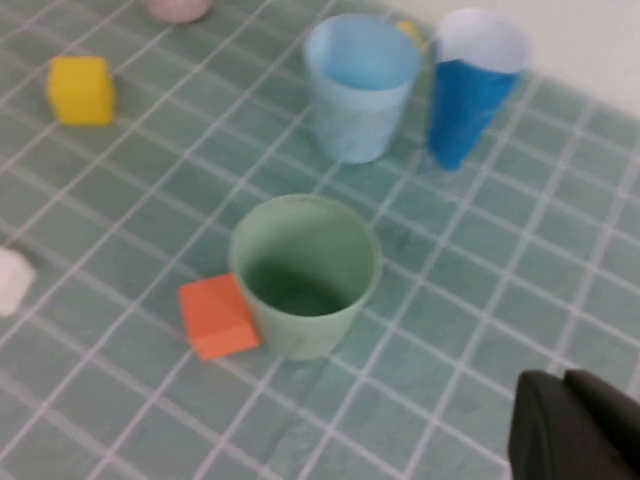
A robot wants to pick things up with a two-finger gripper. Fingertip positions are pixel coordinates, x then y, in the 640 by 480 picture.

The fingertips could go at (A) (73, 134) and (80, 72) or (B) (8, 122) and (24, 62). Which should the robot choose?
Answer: A

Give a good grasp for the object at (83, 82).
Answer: [[43, 106], [126, 106]]

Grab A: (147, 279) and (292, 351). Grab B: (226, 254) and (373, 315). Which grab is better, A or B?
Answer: B

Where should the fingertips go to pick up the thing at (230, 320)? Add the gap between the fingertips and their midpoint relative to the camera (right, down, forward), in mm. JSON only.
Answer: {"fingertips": [[226, 254], [375, 312]], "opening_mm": 90, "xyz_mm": [-7, 20, 339]}

